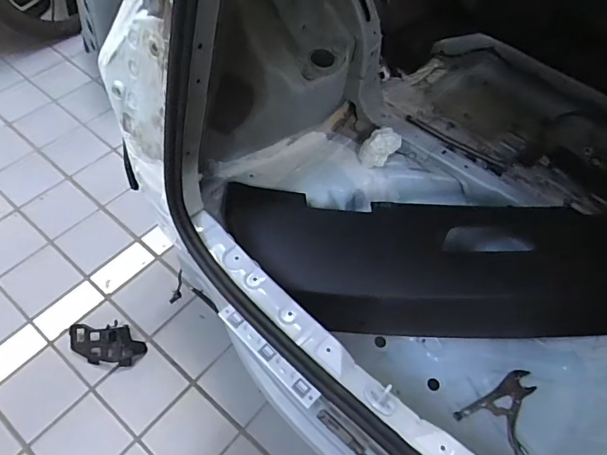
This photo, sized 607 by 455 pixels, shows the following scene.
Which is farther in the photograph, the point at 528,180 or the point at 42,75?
the point at 42,75

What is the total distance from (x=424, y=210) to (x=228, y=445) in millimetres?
874

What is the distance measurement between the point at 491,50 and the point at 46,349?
1.830 metres

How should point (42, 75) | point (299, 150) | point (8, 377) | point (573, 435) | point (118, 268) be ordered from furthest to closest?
point (42, 75) > point (118, 268) > point (8, 377) > point (299, 150) > point (573, 435)

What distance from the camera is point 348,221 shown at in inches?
44.37

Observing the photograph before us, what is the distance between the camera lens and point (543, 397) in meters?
1.046

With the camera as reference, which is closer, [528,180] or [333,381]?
[333,381]

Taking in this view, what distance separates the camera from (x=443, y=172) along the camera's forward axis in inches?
50.44

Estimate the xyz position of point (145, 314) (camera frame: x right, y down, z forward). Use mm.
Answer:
(-537, 296, 1529)

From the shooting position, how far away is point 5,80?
86.75 inches

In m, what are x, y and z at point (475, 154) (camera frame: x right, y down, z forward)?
(0.503, -0.214, 1.316)

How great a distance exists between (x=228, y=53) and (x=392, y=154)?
530 millimetres

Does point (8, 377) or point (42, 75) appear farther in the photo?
point (42, 75)

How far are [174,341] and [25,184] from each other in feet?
3.007

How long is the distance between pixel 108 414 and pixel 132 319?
0.299 meters

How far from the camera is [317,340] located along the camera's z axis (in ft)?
2.797

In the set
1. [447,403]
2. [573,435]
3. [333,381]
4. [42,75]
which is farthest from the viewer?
[42,75]

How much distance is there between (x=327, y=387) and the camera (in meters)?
0.834

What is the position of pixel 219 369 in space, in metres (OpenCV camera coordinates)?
(-0.266, 0.450, 1.423)

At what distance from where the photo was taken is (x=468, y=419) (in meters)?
1.059

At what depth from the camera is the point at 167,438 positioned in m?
1.316

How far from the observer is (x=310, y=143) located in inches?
50.22

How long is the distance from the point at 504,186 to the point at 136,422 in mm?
1263
